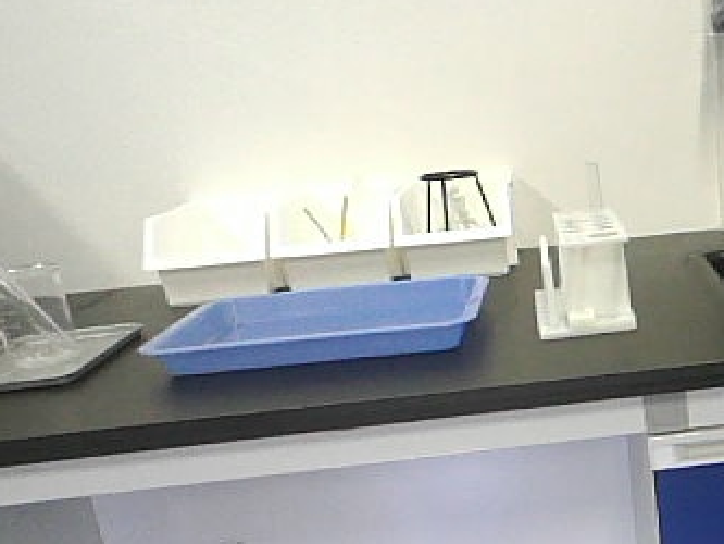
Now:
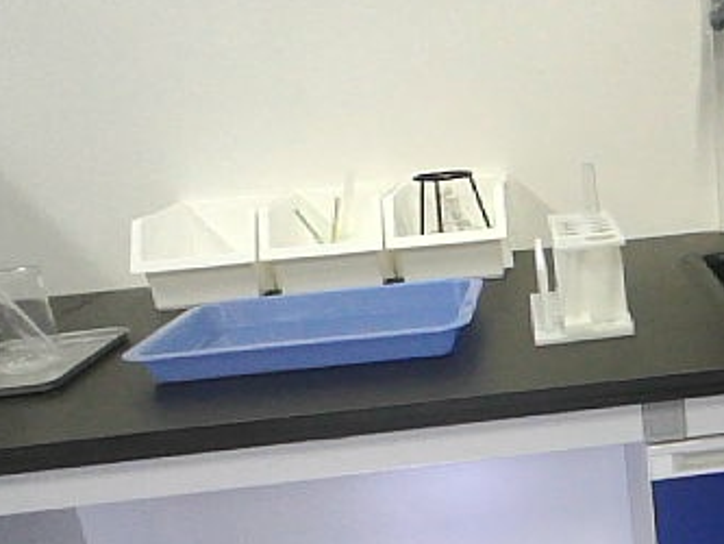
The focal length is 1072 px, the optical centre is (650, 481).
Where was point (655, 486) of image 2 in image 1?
[657, 476]
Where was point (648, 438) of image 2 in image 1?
[650, 429]
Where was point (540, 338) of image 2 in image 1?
[544, 333]
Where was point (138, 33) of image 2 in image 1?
[150, 35]
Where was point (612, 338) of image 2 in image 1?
[614, 332]
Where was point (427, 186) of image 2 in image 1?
[433, 185]
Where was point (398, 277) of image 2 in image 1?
[405, 274]
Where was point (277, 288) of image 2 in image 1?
[286, 285]
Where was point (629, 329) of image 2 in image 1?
[631, 324]
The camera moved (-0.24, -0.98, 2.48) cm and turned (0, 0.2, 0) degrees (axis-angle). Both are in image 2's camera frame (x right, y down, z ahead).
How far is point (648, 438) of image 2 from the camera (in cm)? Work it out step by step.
In image 1: (650, 429)
Lens distortion: small
With the camera's turn undone = (650, 429) rotated by (0, -0.2, 0) degrees = (646, 429)
Parallax in y = 429 - 438 = -9 px, too small to triangulate
Depth by eye ≈ 97.2 cm
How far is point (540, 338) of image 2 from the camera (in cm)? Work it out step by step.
In image 1: (544, 333)
Lens distortion: small
With the camera's turn undone = (544, 333) rotated by (0, -0.2, 0) degrees = (540, 333)
Parallax in y = 333 - 338 = -5 px, too small to triangulate
Depth by eye ≈ 106.5 cm
